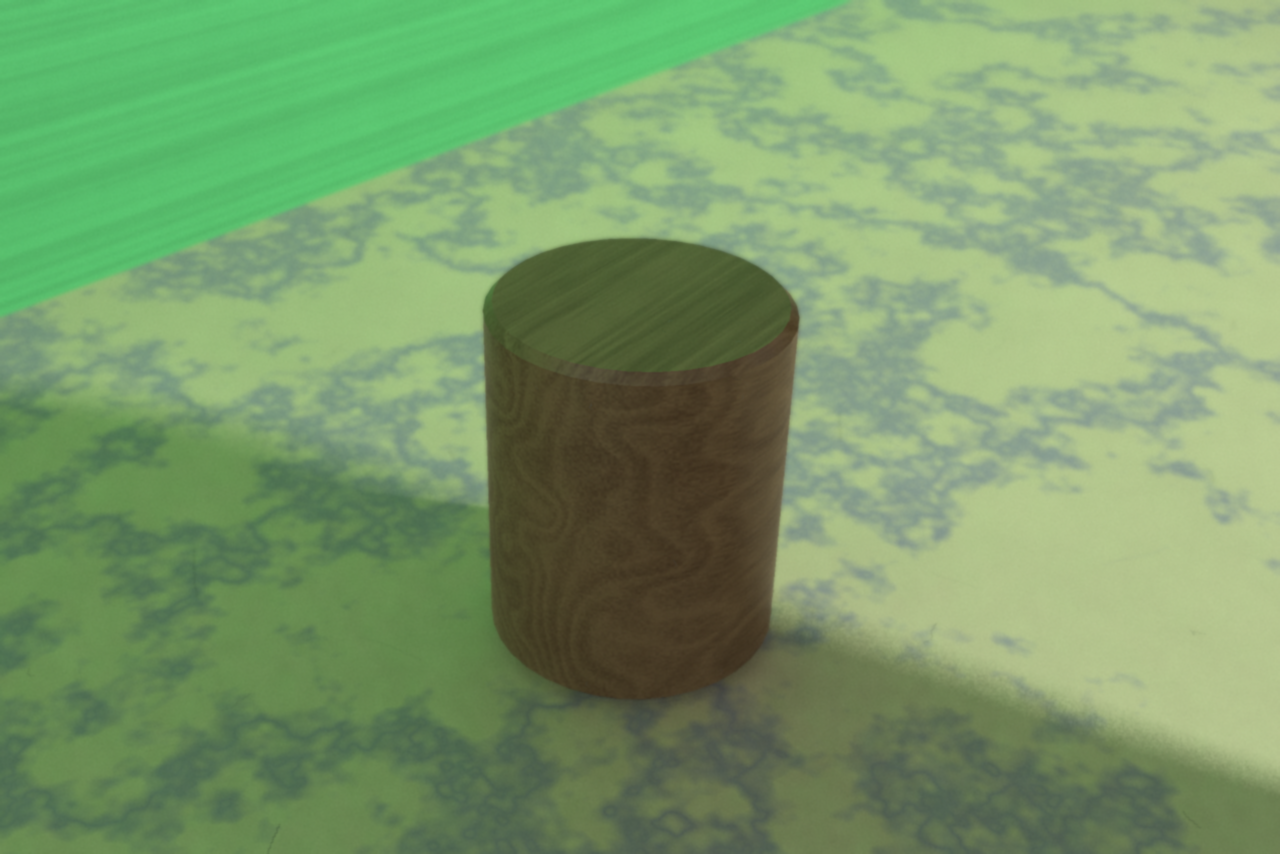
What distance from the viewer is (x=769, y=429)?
0.212m

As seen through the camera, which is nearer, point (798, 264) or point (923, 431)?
point (923, 431)

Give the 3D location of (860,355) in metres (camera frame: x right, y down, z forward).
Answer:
(0.051, -0.016, 0.329)

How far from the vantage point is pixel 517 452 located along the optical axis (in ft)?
0.695

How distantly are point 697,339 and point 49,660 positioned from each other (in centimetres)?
11.9

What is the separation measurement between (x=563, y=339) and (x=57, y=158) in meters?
0.182

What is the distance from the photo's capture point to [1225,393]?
31.9 centimetres

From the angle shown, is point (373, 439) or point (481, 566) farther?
point (373, 439)

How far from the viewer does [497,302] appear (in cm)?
21.4

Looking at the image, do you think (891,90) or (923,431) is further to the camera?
(891,90)

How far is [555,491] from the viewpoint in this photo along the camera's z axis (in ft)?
0.688

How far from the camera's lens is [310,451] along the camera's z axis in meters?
0.288

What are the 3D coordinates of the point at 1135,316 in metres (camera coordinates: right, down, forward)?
(0.121, -0.027, 0.350)

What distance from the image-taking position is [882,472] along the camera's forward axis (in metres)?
0.287

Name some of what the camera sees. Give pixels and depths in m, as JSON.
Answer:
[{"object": "cylinder", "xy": [636, 461], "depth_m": 0.203}]

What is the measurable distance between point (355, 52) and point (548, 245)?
0.077 meters

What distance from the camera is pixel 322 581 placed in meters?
0.252
